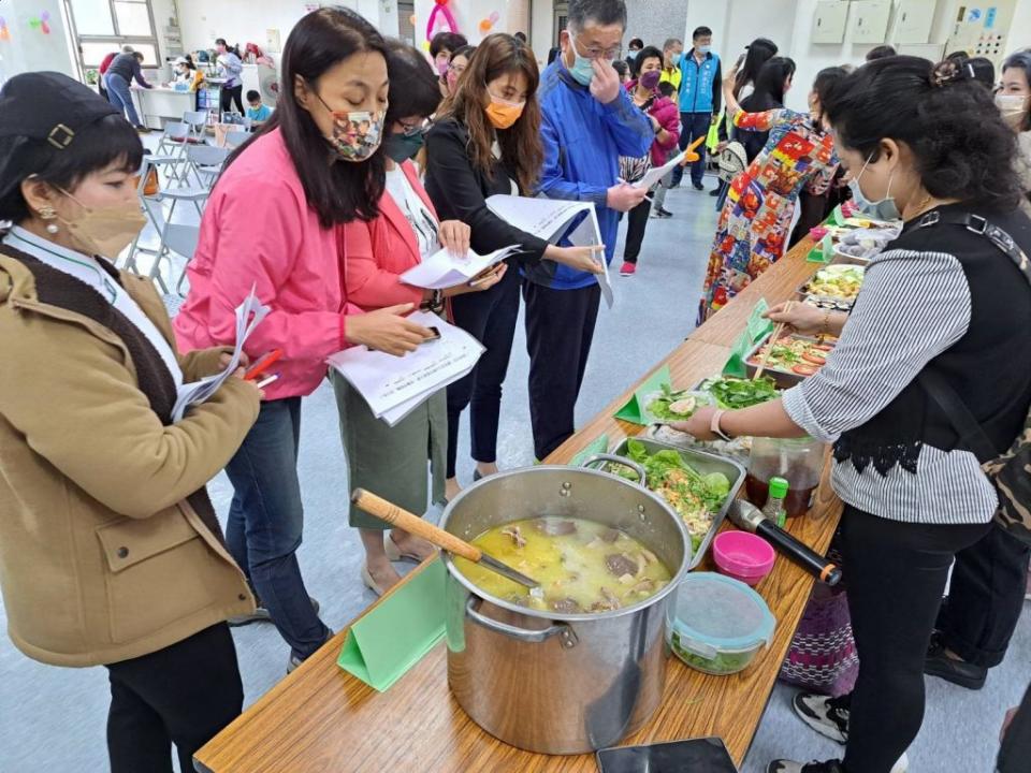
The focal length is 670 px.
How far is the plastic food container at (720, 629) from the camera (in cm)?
97.2
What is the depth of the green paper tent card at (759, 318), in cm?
198.9
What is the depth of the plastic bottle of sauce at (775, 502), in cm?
126.3
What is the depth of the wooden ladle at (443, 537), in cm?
75.0
